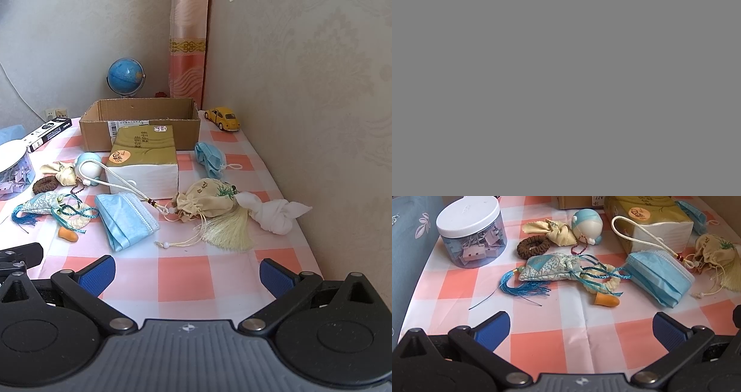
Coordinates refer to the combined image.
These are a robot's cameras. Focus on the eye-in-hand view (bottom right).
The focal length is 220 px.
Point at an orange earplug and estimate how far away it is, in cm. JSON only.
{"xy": [607, 300], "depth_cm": 23.9}
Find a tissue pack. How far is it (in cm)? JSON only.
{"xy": [646, 211], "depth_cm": 28.3}
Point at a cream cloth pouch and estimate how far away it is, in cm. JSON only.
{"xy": [554, 233], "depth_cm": 30.9}
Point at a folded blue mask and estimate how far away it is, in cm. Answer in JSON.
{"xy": [660, 279], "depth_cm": 23.9}
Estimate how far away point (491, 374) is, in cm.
6.0
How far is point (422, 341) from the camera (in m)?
0.068
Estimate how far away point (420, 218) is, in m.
0.658
